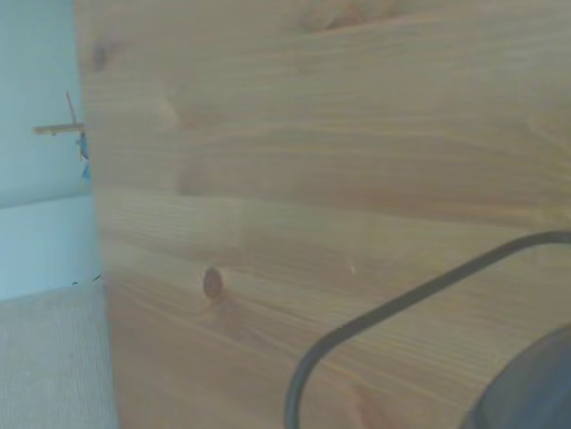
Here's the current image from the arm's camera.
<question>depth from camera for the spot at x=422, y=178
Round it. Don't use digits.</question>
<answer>thirty-six centimetres</answer>
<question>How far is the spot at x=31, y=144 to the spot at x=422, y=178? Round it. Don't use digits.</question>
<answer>two hundred one centimetres</answer>
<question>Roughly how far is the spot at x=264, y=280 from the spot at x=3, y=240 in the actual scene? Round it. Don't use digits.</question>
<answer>one hundred eighty-three centimetres</answer>
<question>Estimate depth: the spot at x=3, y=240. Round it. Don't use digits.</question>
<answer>two hundred fourteen centimetres</answer>
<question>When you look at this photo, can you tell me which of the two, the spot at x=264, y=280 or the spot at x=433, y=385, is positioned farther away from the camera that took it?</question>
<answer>the spot at x=264, y=280</answer>
